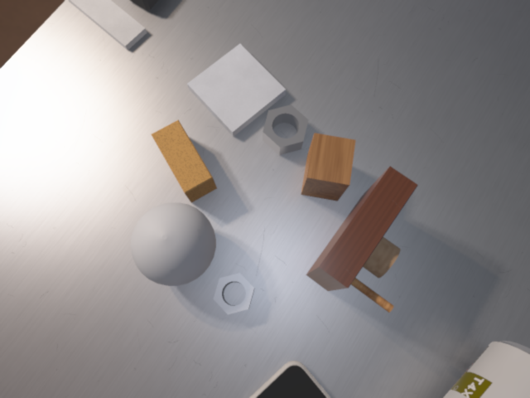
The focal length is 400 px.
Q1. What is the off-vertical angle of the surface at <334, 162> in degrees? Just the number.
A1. 90

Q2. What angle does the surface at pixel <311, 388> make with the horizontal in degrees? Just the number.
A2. 0

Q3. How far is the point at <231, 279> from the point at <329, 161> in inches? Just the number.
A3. 4

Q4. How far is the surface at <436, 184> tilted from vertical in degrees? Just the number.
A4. 90

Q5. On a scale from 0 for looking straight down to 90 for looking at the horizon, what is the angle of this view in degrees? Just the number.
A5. 14

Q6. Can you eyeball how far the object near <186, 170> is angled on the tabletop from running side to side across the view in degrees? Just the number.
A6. 59

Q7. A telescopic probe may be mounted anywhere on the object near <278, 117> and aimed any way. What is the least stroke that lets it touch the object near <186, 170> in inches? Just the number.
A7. 2

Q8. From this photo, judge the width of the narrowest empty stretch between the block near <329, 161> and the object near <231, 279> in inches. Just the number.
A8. 3

